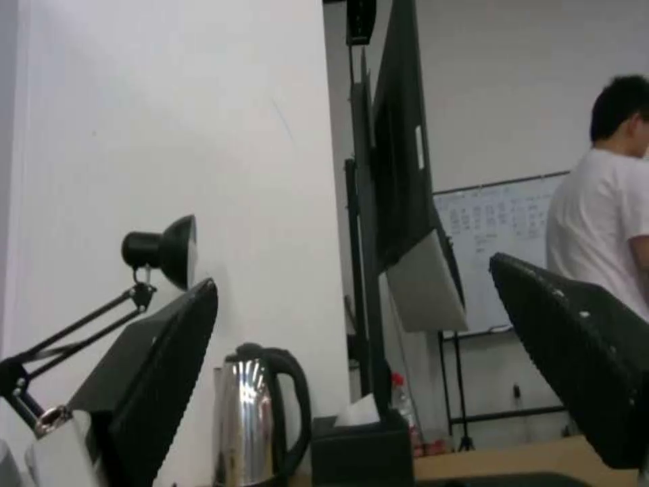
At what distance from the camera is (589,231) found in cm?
113.7

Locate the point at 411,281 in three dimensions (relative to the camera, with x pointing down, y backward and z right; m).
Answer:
(0.154, -1.901, 0.500)

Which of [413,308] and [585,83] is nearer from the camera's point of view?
[413,308]

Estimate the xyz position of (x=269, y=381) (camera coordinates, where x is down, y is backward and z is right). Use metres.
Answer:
(0.218, -0.707, -0.119)

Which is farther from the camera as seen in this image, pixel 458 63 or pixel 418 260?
pixel 458 63

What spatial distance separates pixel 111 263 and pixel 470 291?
2.48 m

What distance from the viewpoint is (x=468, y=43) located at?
2.87 metres

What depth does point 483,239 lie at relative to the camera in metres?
2.62

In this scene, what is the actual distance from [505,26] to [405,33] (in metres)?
2.66

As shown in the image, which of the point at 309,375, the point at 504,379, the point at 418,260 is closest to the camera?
the point at 309,375

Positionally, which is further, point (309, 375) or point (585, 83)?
point (585, 83)

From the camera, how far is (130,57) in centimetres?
89.3

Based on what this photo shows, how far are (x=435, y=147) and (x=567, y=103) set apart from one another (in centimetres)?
114.8

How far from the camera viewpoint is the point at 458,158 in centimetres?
276.6

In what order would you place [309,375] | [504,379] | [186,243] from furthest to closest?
[504,379] > [309,375] > [186,243]

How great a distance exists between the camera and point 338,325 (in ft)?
2.69

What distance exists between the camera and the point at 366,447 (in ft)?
2.22

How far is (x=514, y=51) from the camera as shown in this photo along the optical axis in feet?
9.29

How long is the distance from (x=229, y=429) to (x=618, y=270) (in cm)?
125.8

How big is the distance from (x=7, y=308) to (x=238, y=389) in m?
0.64

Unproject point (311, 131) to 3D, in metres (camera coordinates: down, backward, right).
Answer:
(-0.226, -0.864, -0.035)

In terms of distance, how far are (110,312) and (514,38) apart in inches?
131.41

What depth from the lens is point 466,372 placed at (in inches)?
102.55
